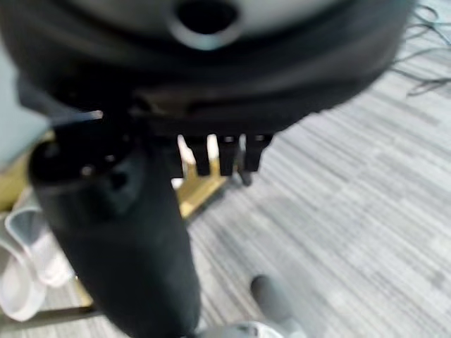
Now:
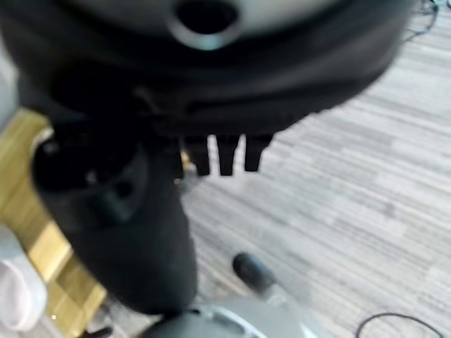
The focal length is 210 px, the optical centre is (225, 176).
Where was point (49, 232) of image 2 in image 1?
hidden
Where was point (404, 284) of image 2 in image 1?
out of view
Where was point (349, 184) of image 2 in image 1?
[398, 239]
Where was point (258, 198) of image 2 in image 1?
[294, 224]
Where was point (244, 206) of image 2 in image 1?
[277, 229]
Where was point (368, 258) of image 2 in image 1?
[400, 324]
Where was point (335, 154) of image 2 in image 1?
[390, 202]
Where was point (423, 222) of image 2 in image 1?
out of view
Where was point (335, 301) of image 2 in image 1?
out of view
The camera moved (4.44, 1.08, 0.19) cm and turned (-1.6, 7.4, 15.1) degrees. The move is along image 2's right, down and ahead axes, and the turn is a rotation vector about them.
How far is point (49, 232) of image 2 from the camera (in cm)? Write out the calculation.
Match in image 1: hidden, so can't triangulate
Depth ~ 39.6 cm
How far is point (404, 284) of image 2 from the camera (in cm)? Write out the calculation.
Match in image 1: out of view, so can't triangulate
Depth ~ 45.9 cm
